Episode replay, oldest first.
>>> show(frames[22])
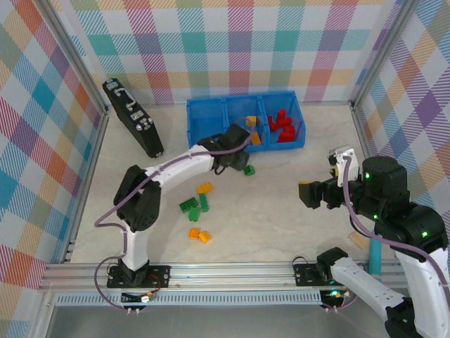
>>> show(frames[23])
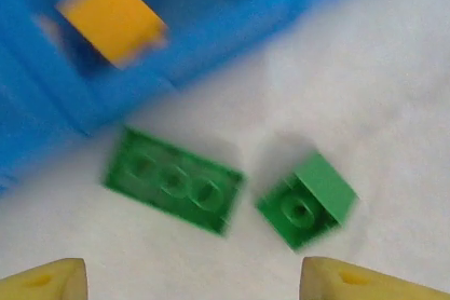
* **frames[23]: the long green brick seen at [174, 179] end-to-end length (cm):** 6.1
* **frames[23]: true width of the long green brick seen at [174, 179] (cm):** 3.0
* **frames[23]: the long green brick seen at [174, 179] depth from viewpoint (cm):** 20.1
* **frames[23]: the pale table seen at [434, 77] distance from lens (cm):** 22.8
